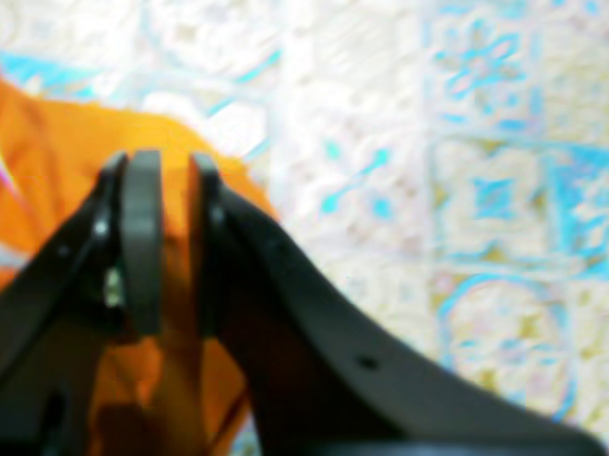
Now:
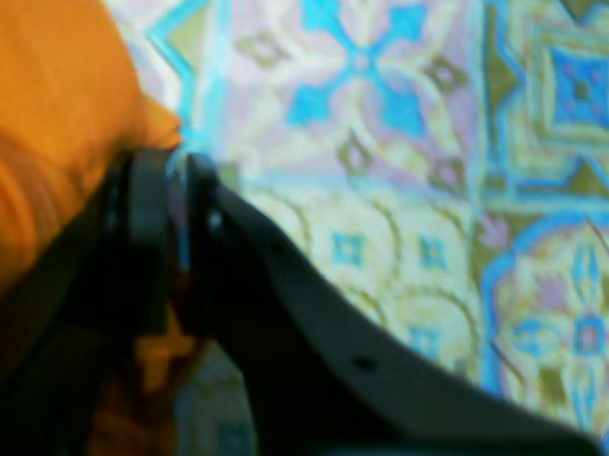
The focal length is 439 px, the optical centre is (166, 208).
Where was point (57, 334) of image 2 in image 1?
on the gripper
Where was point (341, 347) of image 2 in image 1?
on the gripper
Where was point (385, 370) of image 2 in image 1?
on the gripper
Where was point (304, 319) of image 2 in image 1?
on the gripper
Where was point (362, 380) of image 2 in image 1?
on the gripper
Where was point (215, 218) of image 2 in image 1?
on the gripper
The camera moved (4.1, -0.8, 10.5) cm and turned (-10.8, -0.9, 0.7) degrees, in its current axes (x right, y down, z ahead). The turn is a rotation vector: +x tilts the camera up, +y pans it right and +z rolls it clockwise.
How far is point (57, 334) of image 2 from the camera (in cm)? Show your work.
Same point in image 1: it moves with the camera, so can't triangulate
Depth by eye: about 6.9 cm
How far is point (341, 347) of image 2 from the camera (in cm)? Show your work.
Same point in image 1: it moves with the camera, so can't triangulate
Depth by eye: about 6.0 cm
